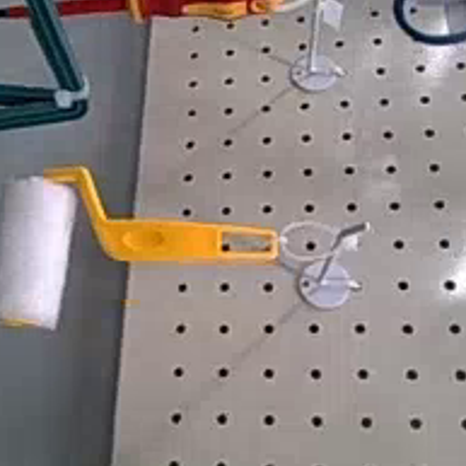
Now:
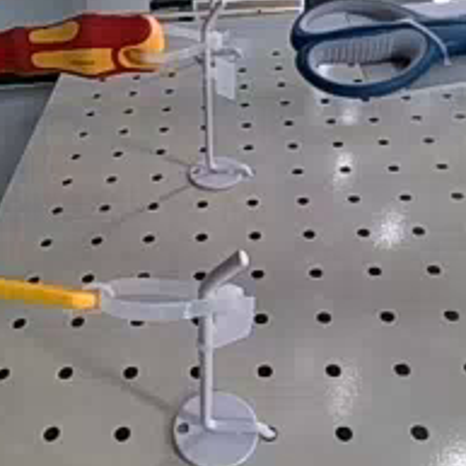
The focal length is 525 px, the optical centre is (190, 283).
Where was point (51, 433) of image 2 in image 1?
[224, 286]
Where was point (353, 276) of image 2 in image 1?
[418, 172]
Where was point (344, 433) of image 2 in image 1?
[403, 285]
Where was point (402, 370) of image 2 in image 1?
[444, 244]
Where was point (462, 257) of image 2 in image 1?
out of view
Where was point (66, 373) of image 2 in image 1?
[225, 247]
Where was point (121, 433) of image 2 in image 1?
[267, 286]
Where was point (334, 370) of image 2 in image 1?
[399, 244]
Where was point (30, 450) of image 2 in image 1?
[214, 297]
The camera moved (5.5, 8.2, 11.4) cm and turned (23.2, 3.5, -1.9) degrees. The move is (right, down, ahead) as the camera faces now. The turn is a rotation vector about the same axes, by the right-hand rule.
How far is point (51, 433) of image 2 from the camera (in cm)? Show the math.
Same point in image 1: (224, 286)
Lens distortion: small
Corrected for the turn = (224, 286) rotated by (-23.2, -3.5, 1.9) degrees = (189, 512)
Parallax in x = 189 − 51 = 138 px
Pixels from centre = 189 − 190 = -1 px
Depth = (focal length × move right − pixels from centre × move ahead) / parallax = (525 × 5.5 − (-1) × 11.4) / 138 = (2887.5 − (-11.4)) / 138 = 2898.9 / 138 = 21.0 cm
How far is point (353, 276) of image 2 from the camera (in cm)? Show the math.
Same point in image 1: (418, 172)
Lens distortion: small
Corrected for the turn = (418, 172) rotated by (-23.2, -3.5, 1.9) degrees = (381, 395)
Parallax in y = 395 − 276 = 119 px
Pixels from centre = 395 − 283 = 112 px
Depth = (focal length × move down − pixels from centre × move ahead) / parallax = (525 × 8.2 − 112 × 11.4) / 119 = (4305 − 1276.8) / 119 = 3028.2 / 119 = 25.4 cm
